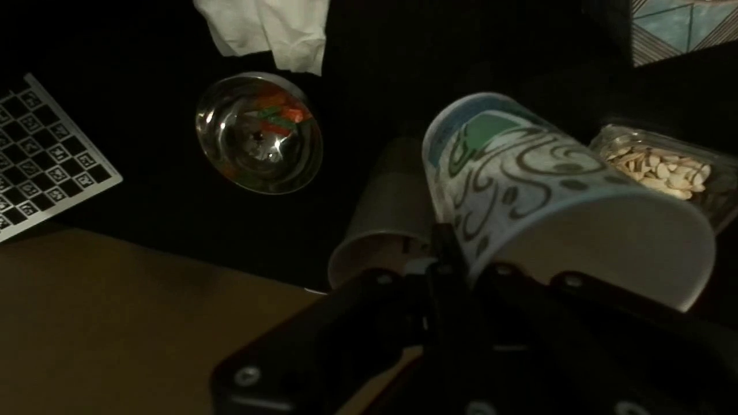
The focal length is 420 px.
Between the cup @ 531,168 and pixel 210,312, what's closest to the camera? Answer: cup @ 531,168
Of the two, pixel 16,285 and pixel 413,42, which is closest to the camera? Answer: pixel 413,42
Compute the depth of pixel 317,291 in camera coordinates. (in inches) Roughly is fine. Leave out the unit. Answer: 24
Pixel 391,276 and the cup @ 531,168: distance, in inches? Roughly is fine. Leave out the unit. Answer: 2
Work out whether pixel 391,276 or pixel 228,188 is the more distant one. Answer: pixel 228,188
Checking: how far is pixel 618,95 from my camera right now, in inches? Roughly is fine. Leave out the unit. Answer: 15
